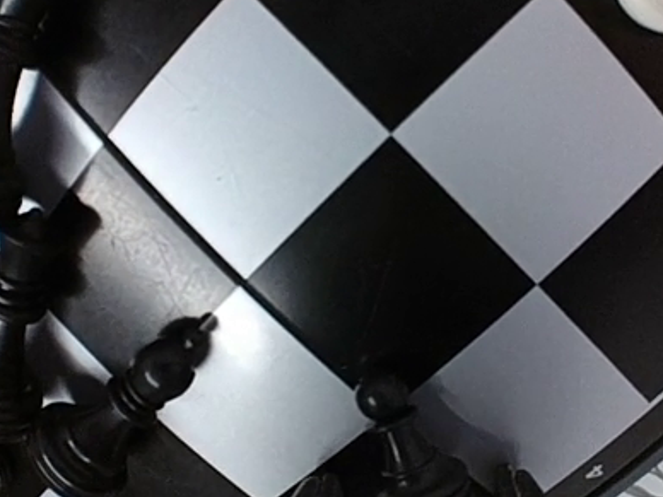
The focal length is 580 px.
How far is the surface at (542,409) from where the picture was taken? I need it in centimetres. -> It's roughly 9.0 cm from the lens.
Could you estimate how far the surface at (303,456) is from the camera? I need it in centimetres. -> 9.8 cm.
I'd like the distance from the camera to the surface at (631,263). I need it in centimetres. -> Estimated at 8.1 cm.
